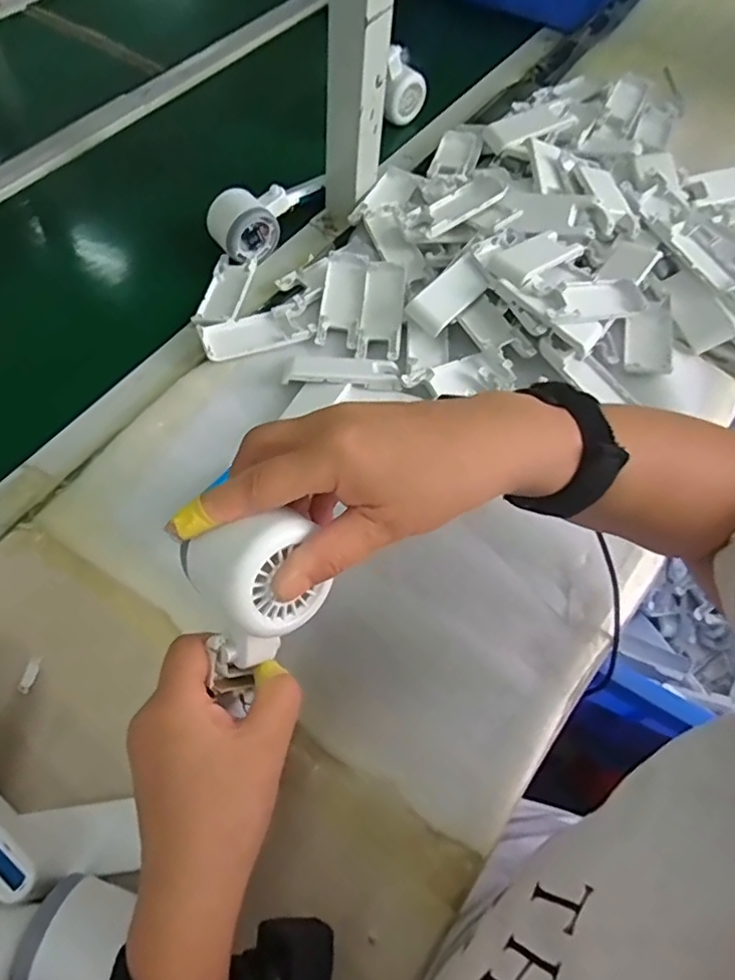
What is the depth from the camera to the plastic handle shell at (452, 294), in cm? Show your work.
Edge pixels: (416, 324), (482, 266)
Real span across the view ≈ 8.2 cm
Span in the image = √((482 - 416)² + (324 - 266)²) = 88 px
Focal length ≈ 610 px
Depth = focal length · real span / span in the image = 610 · 8.2 / 88 = 56.8 cm
